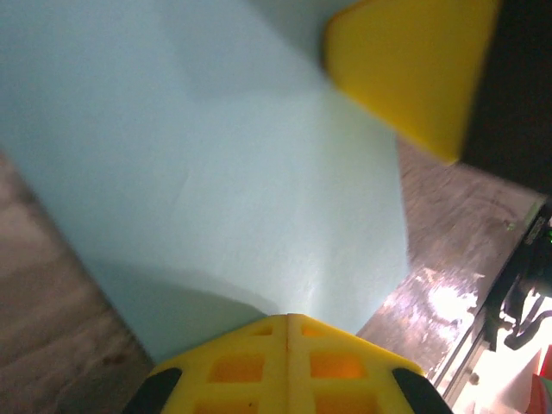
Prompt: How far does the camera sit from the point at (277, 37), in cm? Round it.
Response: ~8 centimetres

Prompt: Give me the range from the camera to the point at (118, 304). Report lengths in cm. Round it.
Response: ~6 centimetres

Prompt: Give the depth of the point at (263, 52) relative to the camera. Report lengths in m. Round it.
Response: ~0.07 metres

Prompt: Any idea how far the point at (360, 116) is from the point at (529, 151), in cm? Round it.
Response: ~5 centimetres

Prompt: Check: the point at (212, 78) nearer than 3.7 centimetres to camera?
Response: no

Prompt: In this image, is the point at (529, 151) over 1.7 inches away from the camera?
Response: yes

